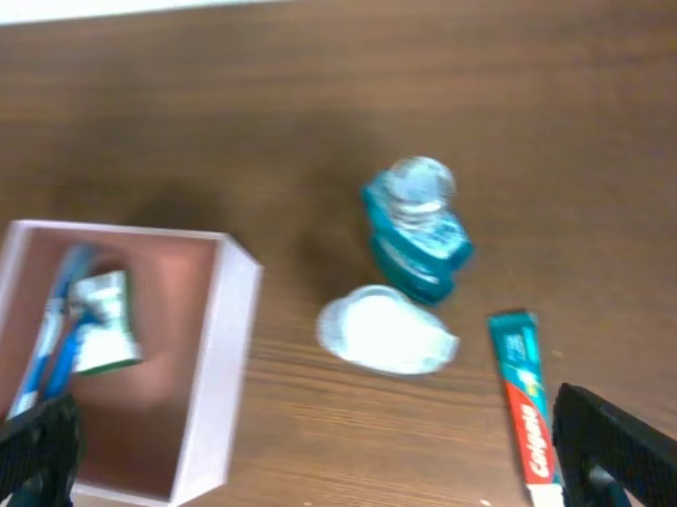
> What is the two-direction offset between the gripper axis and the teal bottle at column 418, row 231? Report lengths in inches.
Right by 2.6 inches; down by 1.0 inches
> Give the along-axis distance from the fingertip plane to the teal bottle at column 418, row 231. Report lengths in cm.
Roughly 17.0 centimeters
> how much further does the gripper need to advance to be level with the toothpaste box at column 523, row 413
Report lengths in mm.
Roughly 184 millimeters
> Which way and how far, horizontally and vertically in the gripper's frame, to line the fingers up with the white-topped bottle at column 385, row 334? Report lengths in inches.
Right by 1.7 inches; down by 2.4 inches
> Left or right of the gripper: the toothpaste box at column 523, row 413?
Right
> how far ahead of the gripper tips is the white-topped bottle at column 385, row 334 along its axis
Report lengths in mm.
Roughly 118 millimeters
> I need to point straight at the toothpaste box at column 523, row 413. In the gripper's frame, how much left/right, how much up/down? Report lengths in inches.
Right by 6.4 inches; down by 6.9 inches
